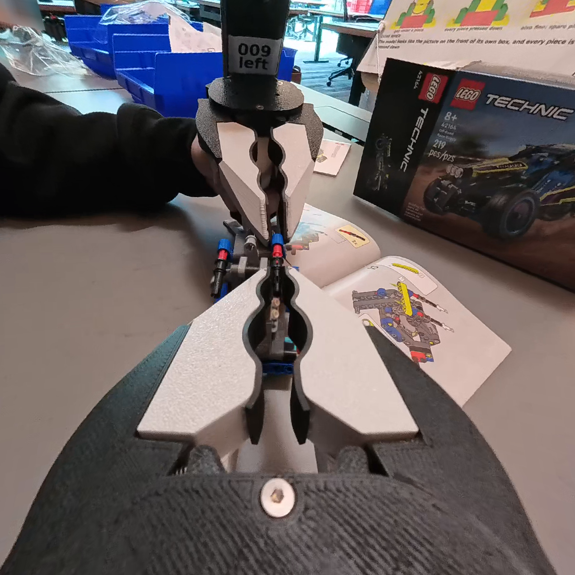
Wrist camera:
From the brick model located at 242,265, how far is the spot at 31,136? Measure in millimeters. A rough figure will do. Just the number.
Answer: 263
Tell me the distance from the viewpoint to the spot at 31,136. Measure in millimeters. A rough figure will do. Just the number.
Answer: 261
Could you estimate how far the spot at 274,257 is from the camera? Measure in millimeters. A rough figure will do. Just the number.
Answer: 158
Relative to the camera, is the brick model located at 242,265 nearer than the spot at 242,560? Answer yes or no.
Answer: No
what is distance between the spot at 229,117 and the spot at 398,437
Measure in millimeters. A rough figure will do. Just the number.
Answer: 224
Camera-wise, the spot at 50,454 or the spot at 398,437, which is closer?
Answer: spot at 398,437
